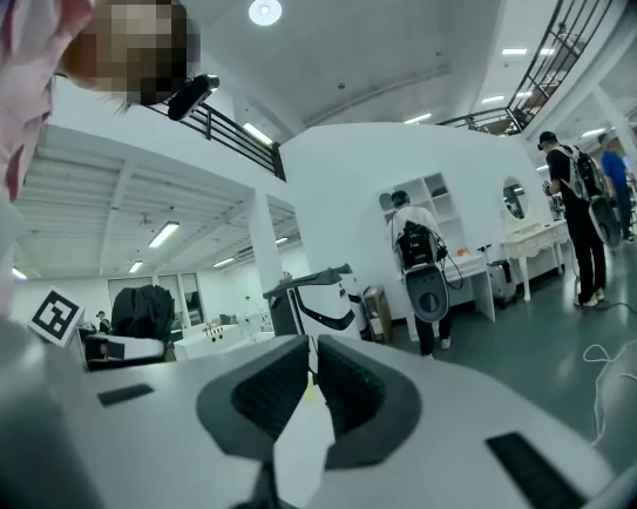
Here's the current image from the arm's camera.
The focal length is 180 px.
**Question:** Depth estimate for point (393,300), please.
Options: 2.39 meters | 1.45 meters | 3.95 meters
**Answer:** 2.39 meters

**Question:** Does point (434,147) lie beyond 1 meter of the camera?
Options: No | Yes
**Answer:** Yes

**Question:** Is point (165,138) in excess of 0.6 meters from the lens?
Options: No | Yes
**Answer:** Yes

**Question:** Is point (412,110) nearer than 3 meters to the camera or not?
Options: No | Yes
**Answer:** No

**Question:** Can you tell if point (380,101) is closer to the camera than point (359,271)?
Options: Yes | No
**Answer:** No

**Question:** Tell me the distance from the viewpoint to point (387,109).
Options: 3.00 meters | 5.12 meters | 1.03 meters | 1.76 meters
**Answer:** 5.12 meters

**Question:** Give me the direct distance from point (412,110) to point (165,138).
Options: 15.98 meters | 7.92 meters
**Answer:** 7.92 meters

